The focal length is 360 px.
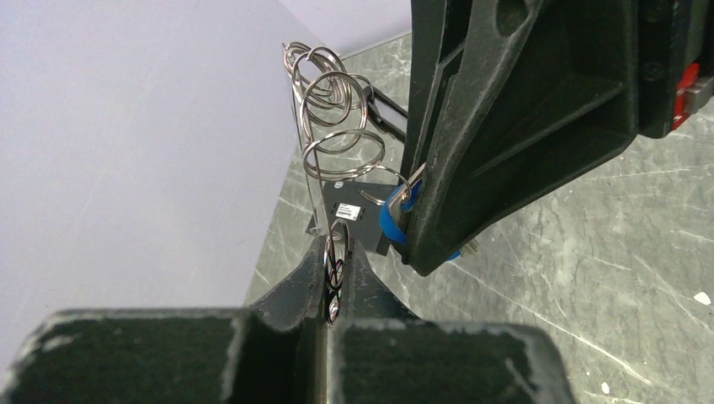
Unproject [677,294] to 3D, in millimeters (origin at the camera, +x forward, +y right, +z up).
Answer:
(302, 270, -76)

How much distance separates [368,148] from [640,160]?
379 mm

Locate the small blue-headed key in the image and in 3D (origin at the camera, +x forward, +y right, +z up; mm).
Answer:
(391, 220), at (116, 11, -5)

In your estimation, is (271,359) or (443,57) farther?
(443,57)

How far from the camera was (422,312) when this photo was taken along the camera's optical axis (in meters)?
0.445

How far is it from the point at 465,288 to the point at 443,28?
0.370 meters

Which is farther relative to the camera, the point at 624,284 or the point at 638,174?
the point at 638,174

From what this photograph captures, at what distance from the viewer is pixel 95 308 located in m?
0.519

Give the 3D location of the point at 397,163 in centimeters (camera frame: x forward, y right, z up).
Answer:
(56.6, 6.5, 6.3)

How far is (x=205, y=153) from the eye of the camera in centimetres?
63.9

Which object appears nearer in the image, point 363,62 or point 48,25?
point 48,25

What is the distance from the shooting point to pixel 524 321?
0.369 meters

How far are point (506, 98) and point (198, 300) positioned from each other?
649mm

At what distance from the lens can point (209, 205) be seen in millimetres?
646

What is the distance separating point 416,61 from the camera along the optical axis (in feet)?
0.360

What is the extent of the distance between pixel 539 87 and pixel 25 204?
601mm

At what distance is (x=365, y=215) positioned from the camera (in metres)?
0.535

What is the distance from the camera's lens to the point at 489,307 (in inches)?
15.59
